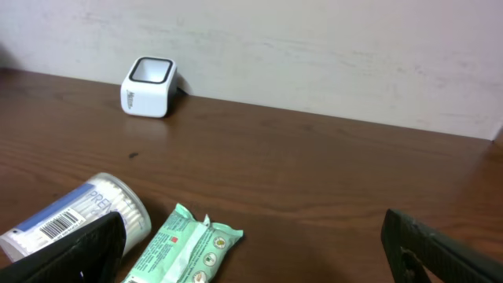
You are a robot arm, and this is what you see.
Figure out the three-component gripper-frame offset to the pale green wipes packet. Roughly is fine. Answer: left 56 mm; down 116 mm; forward 101 mm
